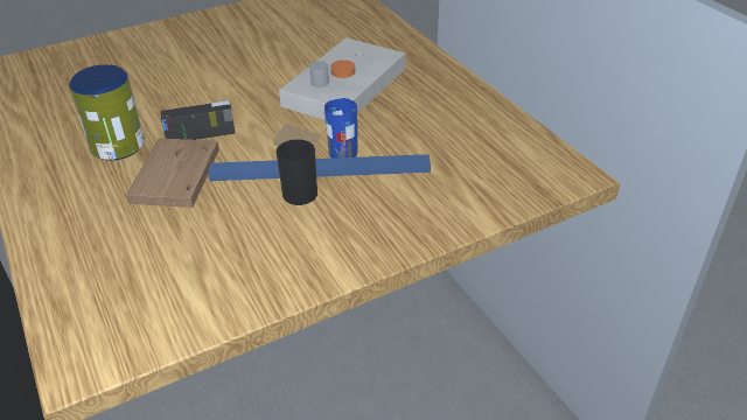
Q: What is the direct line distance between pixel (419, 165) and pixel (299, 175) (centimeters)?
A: 16.7
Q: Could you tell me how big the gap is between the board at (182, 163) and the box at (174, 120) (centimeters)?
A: 0.6
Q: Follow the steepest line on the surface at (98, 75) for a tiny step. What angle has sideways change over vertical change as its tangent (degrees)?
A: 90
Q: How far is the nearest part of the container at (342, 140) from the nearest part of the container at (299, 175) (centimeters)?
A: 5.8
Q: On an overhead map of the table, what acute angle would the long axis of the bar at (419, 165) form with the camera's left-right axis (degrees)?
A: 2
